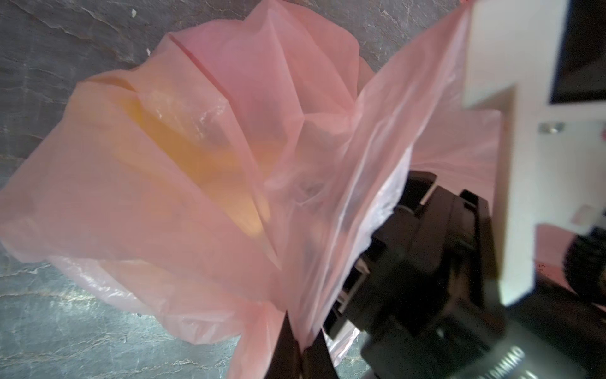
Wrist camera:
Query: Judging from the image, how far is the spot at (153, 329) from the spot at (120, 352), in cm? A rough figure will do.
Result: 3 cm.
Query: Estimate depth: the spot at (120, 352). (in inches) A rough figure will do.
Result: 7 in.
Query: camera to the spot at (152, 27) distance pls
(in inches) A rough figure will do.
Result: 7 in.
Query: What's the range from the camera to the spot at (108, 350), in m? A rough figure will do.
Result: 0.18 m.
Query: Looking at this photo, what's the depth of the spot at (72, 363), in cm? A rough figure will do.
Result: 17 cm.
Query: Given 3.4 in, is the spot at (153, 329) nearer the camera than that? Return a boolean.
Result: False
